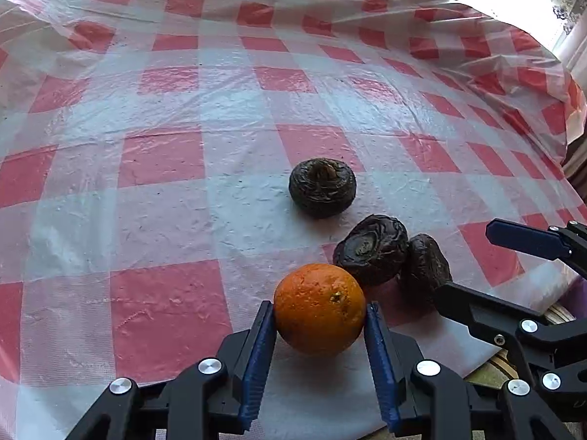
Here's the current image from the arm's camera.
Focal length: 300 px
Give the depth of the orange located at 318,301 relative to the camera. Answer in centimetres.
10.7
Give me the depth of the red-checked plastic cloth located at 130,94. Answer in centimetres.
20.0
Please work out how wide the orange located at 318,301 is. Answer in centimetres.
3.4
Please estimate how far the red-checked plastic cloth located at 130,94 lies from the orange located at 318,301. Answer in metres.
0.236
